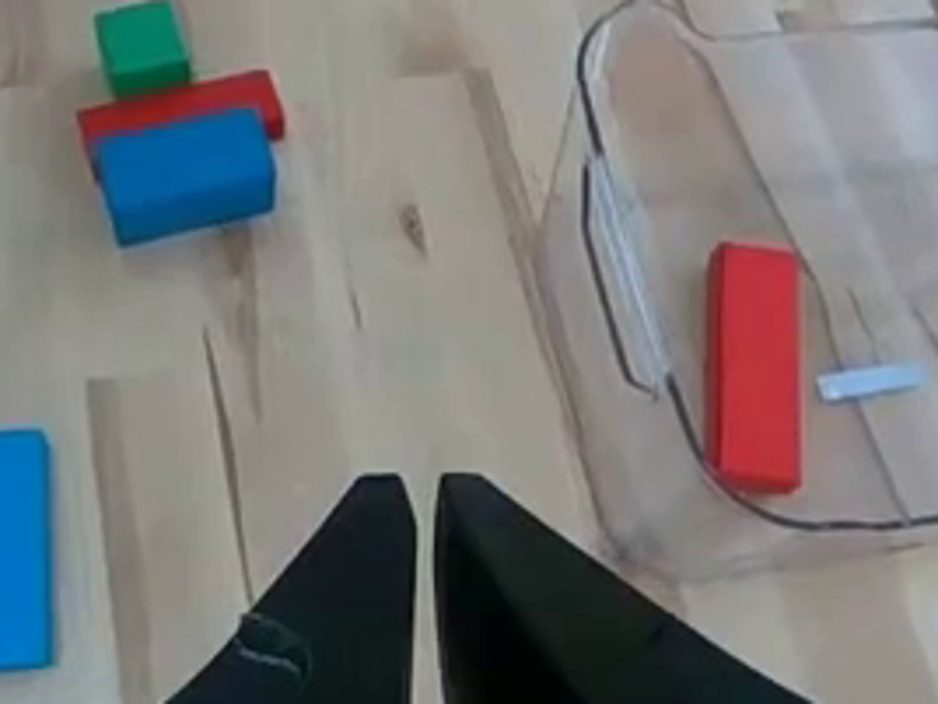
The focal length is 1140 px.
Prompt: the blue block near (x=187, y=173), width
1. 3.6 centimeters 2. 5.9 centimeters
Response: 1

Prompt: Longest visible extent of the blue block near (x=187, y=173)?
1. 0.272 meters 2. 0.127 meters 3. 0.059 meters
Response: 3

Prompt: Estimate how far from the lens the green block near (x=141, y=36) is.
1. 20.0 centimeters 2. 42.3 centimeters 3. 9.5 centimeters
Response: 2

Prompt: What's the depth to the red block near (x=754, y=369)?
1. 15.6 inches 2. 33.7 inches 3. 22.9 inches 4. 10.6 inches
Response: 1

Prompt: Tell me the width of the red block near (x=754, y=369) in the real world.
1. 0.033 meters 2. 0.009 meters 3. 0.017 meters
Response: 1

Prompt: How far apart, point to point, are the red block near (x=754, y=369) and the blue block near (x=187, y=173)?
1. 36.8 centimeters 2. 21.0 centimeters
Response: 2

